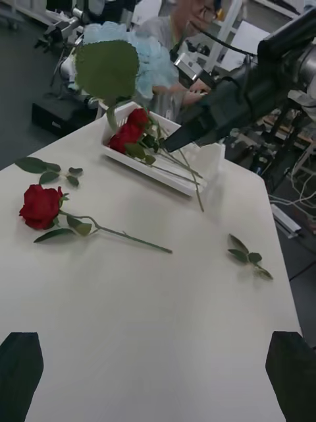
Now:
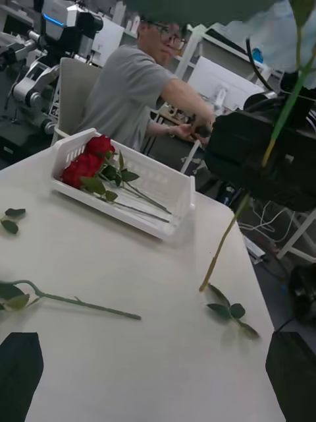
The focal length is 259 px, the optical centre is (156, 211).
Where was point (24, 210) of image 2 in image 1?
[81, 169]
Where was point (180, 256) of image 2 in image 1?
[208, 212]
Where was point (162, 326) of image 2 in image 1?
[189, 259]
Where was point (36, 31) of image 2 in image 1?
[79, 7]
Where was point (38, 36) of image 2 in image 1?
[81, 13]
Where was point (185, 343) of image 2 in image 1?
[207, 273]
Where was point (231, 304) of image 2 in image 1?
[250, 252]
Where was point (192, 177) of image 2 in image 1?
[223, 146]
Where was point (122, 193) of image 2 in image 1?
[160, 159]
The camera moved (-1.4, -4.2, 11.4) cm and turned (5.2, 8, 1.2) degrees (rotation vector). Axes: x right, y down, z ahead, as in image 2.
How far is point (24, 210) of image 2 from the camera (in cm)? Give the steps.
Match in image 1: (81, 169)
Lens distortion: small
With the camera's turn undone = (81, 169) rotated by (-5.2, -8, -1.2) degrees = (40, 193)
Disparity in y = 193 - 210 = -17 px
Pixels from centre = 193 - 211 = -18 px
Depth = (focal length · move down - pixels from centre · move ahead) / disparity = (259 · (-4.2) - (-18) · 11.4) / (-17) = (-1087.8 - (-205.2)) / (-17) = -882.6 / (-17) = 51.9 cm
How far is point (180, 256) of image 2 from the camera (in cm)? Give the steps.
Match in image 1: (208, 212)
Lens distortion: small
With the camera's turn undone = (208, 212) rotated by (-5.2, -8, -1.2) degrees = (172, 235)
Disparity in y = 235 - 256 = -21 px
Pixels from centre = 235 - 211 = 24 px
Depth = (focal length · move down - pixels from centre · move ahead) / disparity = (259 · (-4.2) - 24 · 11.4) / (-21) = (-1087.8 - 273.6) / (-21) = -1361.4 / (-21) = 64.8 cm
